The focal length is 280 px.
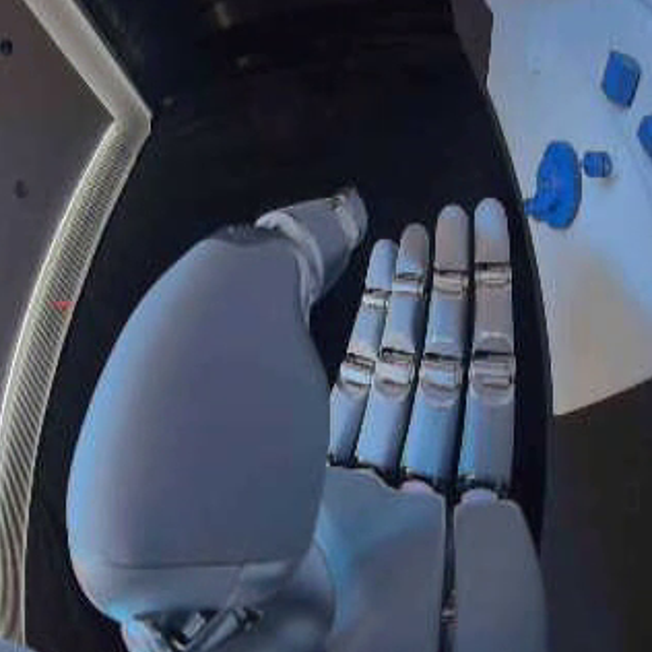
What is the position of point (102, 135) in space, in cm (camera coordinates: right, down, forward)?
(-132.1, -90.4, 115.1)

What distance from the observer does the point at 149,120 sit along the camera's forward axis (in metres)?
1.404

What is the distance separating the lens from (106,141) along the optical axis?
1173 mm

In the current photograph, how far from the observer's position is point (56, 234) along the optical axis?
1021mm

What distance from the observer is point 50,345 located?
1043mm

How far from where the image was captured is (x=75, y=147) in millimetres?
1023

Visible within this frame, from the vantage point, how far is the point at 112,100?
1.156 m

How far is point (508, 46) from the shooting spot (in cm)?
21.4

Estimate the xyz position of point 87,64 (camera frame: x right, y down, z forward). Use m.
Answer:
(-1.377, -1.224, 0.945)

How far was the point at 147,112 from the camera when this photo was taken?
138.5 cm

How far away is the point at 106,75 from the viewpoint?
1080 mm

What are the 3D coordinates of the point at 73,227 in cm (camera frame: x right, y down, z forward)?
(-138.9, -41.7, 109.1)
